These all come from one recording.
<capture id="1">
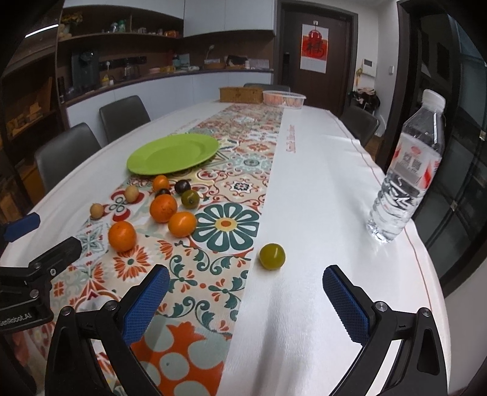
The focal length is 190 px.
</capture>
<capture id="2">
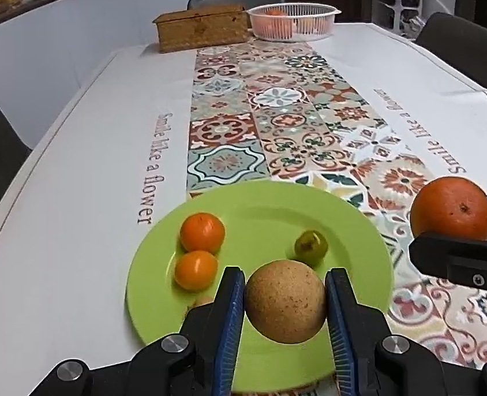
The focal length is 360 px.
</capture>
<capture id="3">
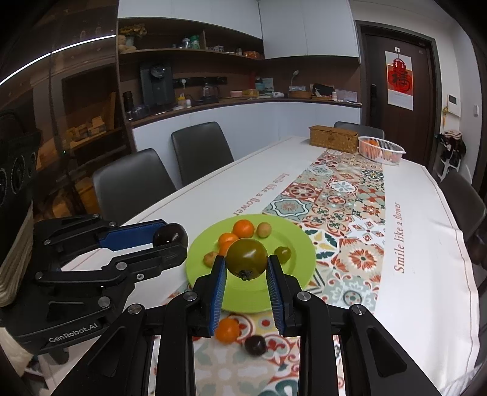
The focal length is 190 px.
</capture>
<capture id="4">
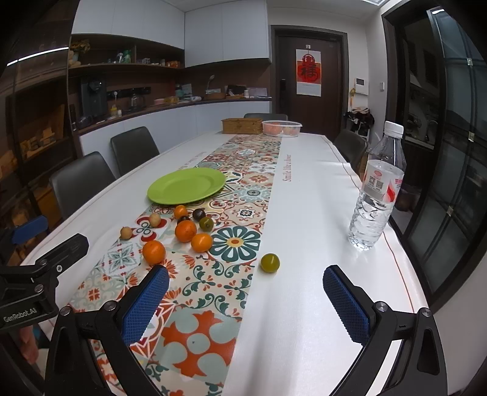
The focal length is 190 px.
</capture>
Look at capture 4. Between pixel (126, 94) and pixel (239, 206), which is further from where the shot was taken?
pixel (126, 94)

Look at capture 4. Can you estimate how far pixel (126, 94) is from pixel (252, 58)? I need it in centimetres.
138.2

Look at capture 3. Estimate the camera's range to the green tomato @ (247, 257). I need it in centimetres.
11.2

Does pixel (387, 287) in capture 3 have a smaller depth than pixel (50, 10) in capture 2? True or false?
True

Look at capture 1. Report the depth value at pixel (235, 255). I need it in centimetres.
21.5

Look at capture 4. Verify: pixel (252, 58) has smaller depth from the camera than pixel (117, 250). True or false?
False

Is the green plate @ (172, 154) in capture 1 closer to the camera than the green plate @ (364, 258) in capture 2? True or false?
False

